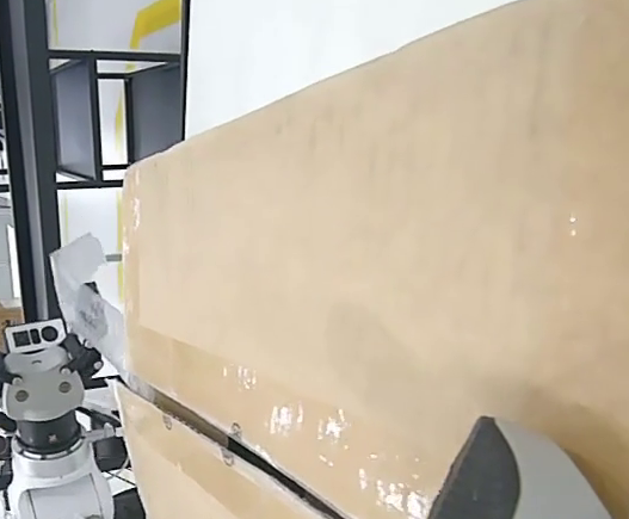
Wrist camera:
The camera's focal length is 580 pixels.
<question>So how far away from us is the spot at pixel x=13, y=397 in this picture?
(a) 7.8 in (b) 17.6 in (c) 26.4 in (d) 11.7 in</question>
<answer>b</answer>
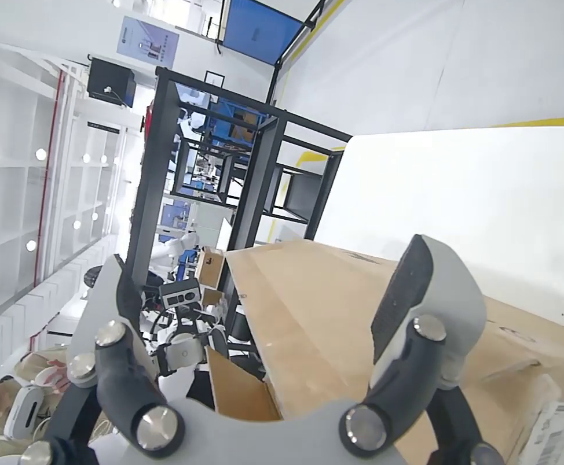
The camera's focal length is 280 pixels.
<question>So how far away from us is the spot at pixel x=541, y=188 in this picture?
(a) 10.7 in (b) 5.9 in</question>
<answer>a</answer>
